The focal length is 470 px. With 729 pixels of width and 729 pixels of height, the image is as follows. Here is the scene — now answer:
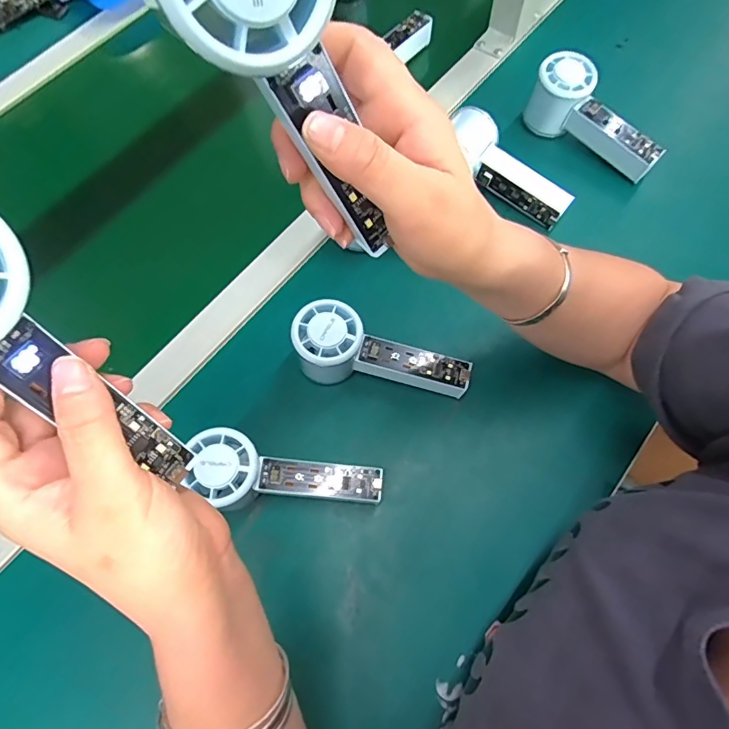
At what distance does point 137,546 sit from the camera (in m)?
0.175

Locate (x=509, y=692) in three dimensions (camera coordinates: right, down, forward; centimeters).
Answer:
(7.3, 16.6, 23.2)

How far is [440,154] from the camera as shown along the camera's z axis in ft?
0.649

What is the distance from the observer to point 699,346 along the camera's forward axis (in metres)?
0.283

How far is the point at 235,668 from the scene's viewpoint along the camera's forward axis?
0.208m

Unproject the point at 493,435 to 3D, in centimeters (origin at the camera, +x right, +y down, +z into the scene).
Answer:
(11.2, 6.2, 40.3)

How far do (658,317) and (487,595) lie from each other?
0.779 feet

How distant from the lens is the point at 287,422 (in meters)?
0.394

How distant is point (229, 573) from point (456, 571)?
21.2 centimetres

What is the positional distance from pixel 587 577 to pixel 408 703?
176mm

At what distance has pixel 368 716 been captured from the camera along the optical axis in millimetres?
330

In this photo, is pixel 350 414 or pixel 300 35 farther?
pixel 350 414

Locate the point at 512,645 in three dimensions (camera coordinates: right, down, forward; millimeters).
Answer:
(81, 155, 253)

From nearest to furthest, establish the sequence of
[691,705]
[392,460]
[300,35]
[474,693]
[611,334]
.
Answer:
1. [300,35]
2. [691,705]
3. [474,693]
4. [611,334]
5. [392,460]

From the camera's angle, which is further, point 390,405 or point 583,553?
point 390,405

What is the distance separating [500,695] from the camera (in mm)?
235

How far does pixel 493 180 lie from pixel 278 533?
391mm

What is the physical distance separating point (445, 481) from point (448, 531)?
3.9 centimetres

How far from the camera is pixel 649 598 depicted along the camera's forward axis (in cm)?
22.7

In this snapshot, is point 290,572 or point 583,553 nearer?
point 583,553

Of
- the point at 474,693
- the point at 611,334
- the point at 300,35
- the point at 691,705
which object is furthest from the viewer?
the point at 611,334

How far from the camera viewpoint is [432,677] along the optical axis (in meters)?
0.338

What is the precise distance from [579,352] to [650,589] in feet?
0.579
